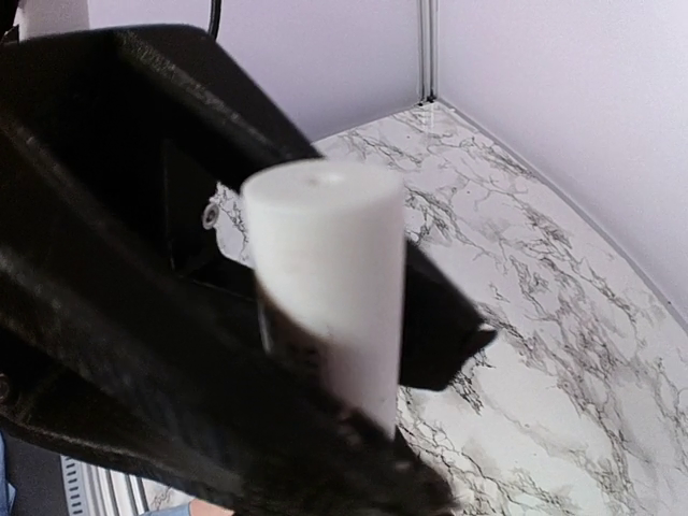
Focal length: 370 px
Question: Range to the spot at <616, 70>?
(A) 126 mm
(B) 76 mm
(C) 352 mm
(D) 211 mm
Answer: C

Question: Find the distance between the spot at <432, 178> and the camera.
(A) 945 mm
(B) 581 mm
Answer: B

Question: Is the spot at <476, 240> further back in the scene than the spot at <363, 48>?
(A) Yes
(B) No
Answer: B

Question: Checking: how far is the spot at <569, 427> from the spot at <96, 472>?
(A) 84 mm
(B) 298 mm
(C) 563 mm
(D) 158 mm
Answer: C

